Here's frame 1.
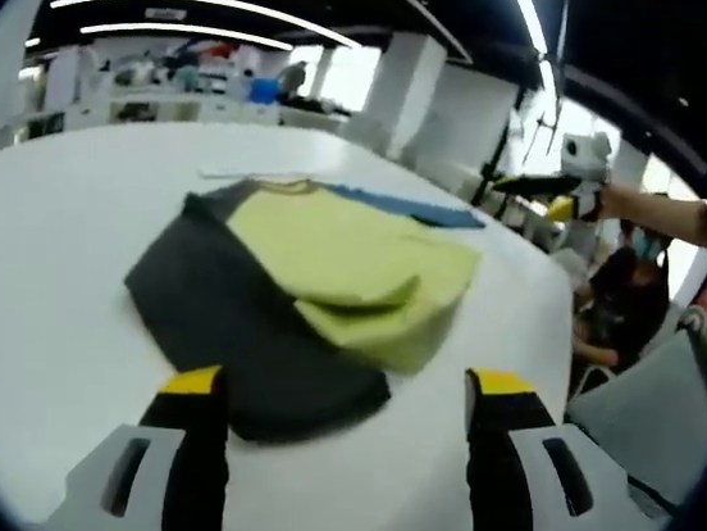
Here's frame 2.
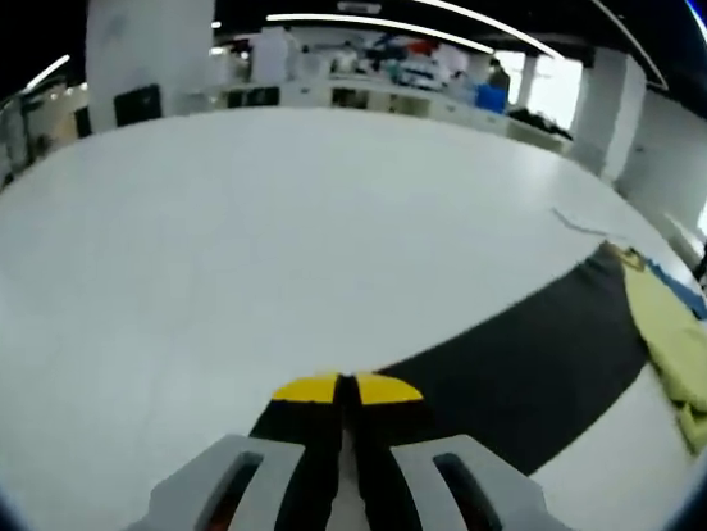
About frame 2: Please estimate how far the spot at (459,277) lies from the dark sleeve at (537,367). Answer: 0.090 metres
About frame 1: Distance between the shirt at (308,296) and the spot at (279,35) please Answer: 6.978 metres
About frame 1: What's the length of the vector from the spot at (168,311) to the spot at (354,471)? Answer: 0.156 metres
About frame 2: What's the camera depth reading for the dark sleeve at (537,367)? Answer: 0.135 metres
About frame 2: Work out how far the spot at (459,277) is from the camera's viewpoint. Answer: 0.195 metres
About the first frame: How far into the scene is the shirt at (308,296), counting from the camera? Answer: 0.203 metres
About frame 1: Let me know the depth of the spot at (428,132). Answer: 4.417 metres
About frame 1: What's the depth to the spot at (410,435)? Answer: 0.152 metres
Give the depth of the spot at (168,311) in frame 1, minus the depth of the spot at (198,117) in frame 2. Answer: -0.448 metres
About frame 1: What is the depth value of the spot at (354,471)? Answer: 0.124 metres
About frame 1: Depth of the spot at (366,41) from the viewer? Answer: 4.064 metres
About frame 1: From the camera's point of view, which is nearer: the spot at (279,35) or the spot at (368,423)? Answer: the spot at (368,423)
